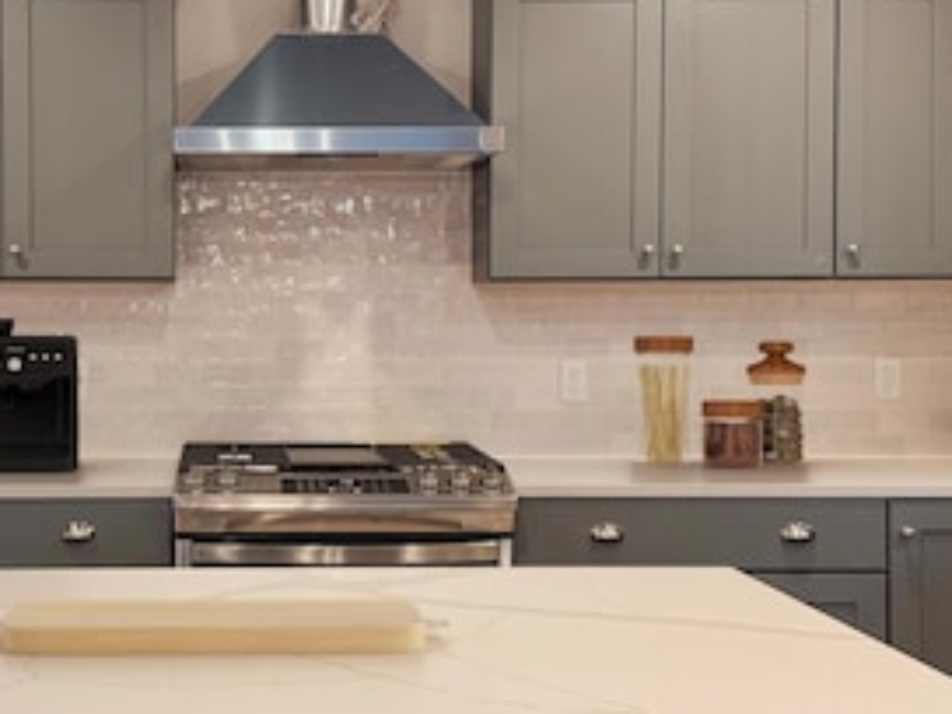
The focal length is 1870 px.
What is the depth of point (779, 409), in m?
4.883
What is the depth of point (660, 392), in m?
4.932
